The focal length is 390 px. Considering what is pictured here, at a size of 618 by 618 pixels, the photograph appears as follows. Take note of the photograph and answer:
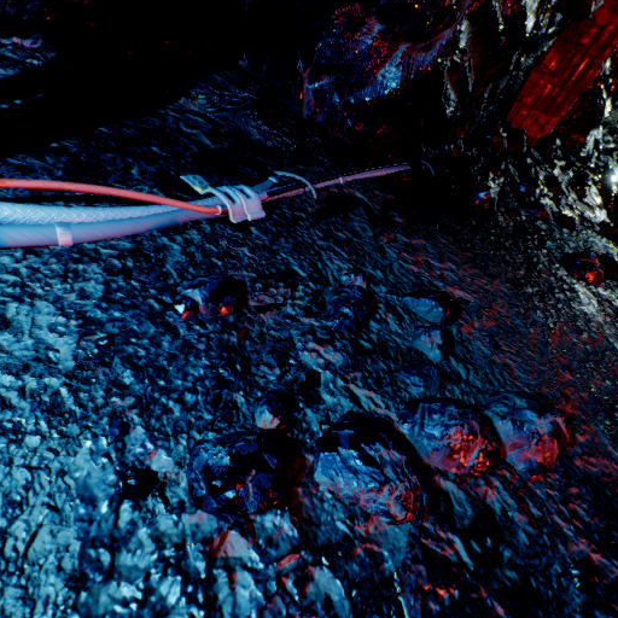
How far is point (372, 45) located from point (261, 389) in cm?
217

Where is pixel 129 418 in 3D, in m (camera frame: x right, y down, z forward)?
(-0.46, 0.28, 1.00)

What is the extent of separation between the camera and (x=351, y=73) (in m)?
2.41

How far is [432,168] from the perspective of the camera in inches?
119

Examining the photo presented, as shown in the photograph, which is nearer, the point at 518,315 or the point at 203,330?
the point at 203,330

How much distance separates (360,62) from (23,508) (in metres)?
2.63

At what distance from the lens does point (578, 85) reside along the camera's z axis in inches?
153

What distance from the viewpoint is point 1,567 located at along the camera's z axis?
73 centimetres

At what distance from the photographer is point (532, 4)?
248cm

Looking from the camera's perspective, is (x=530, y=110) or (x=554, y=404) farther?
(x=530, y=110)

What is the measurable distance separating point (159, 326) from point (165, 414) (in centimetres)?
30

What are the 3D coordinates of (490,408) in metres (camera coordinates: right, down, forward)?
(0.67, 0.37, 1.40)

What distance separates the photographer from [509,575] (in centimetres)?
105

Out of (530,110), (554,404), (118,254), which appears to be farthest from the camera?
(530,110)

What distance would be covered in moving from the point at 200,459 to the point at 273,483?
183mm

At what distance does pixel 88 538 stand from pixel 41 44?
8.24ft

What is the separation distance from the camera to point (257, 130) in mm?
2458

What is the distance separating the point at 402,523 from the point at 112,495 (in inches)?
29.0

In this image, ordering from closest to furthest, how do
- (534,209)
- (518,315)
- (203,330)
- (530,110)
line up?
1. (203,330)
2. (518,315)
3. (534,209)
4. (530,110)

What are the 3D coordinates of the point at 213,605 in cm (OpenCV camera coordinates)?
(-20, 61, 80)

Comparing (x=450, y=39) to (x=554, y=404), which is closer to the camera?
(x=554, y=404)

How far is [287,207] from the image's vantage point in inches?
78.0

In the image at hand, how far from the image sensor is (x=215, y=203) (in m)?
1.76
